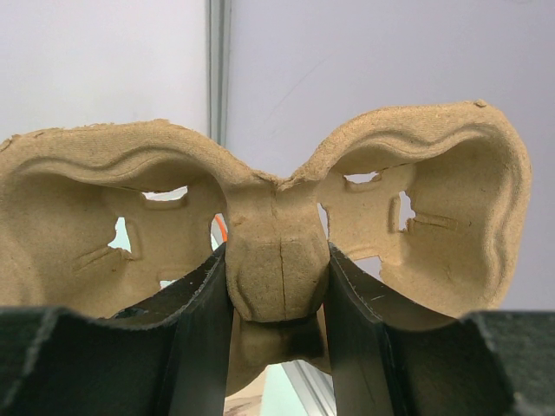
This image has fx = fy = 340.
**Which is further off, pixel (108, 181) or pixel (279, 60)? Tell me briefly.**
For pixel (108, 181) versus pixel (279, 60), the deeper object is pixel (279, 60).

**Which is more close to camera, pixel (156, 80) or pixel (340, 38)? Tell me briefly.**
Of pixel (156, 80) and pixel (340, 38), the shallower in depth is pixel (340, 38).

**Which is nearest the camera out of pixel (140, 228) and pixel (250, 92)? Tell me briefly.**
Between pixel (140, 228) and pixel (250, 92), the one that comes first in depth is pixel (140, 228).

**Checking: how far is pixel (340, 38) from pixel (187, 386)? Tell me briefly.**
Pixel (340, 38) and pixel (187, 386) are 37.4 cm apart.

**how far away is pixel (187, 386) from the camera in this shot
Tell me briefly.**
Pixel (187, 386) appears at a camera distance of 6.8 cm.

